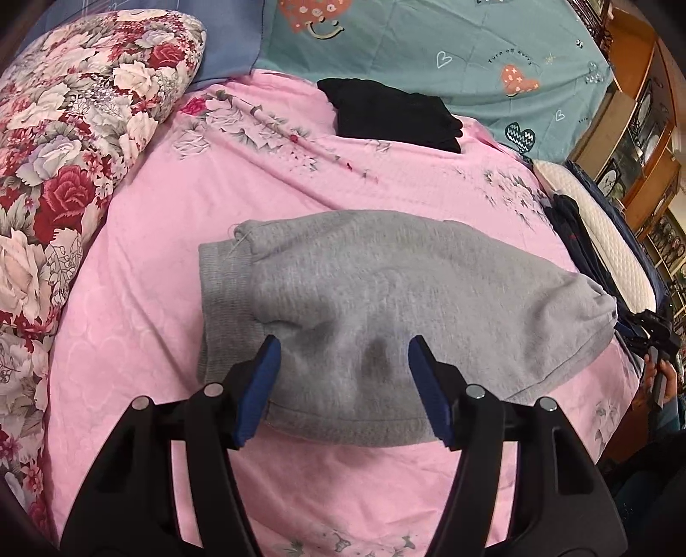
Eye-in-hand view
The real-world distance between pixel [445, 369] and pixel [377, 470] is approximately ten centimetres.
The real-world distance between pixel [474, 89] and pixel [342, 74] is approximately thirty-five centimetres.
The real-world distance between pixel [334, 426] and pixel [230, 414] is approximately seven centimetres.
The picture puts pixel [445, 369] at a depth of nine centimetres.
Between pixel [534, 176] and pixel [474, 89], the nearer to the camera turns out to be pixel [474, 89].
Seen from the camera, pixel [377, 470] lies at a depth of thirteen centimetres.
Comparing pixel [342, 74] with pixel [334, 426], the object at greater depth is pixel [342, 74].
